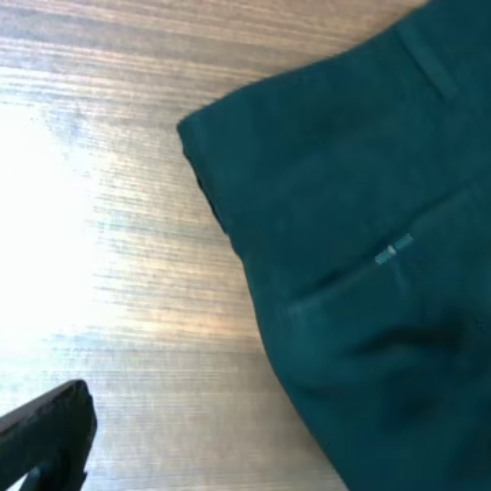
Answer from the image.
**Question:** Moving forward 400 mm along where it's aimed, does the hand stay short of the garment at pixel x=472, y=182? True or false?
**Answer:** False

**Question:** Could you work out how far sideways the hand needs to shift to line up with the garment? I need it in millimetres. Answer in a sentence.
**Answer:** To be in line with the garment, the fingertips should slide 92 mm to the right.

